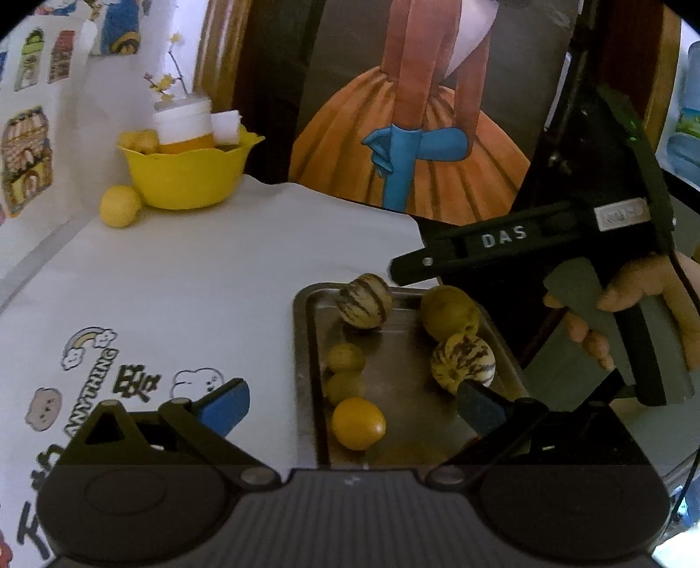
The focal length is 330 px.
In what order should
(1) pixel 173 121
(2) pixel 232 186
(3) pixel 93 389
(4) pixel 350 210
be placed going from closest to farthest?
(3) pixel 93 389, (1) pixel 173 121, (2) pixel 232 186, (4) pixel 350 210

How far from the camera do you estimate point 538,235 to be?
0.135 m

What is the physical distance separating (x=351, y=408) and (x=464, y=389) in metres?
0.088

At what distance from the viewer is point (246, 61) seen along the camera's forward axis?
0.429m

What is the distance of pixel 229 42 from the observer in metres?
0.365

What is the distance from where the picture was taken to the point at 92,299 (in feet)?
0.781

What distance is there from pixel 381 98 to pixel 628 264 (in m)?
0.665

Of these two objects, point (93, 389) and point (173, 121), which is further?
point (173, 121)

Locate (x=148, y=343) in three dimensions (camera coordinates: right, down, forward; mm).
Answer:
(-165, 33, 225)

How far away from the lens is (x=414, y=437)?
0.217 metres

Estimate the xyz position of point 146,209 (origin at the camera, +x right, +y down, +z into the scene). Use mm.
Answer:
(-293, -132, 381)

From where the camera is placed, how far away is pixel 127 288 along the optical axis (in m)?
0.263

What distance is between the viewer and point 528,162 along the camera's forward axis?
2.322ft

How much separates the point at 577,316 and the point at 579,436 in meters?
0.134

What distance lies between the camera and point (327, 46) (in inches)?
21.22

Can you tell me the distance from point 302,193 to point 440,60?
0.458 m

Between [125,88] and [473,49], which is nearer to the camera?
[125,88]

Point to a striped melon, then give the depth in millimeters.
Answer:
(364,299), 270 millimeters
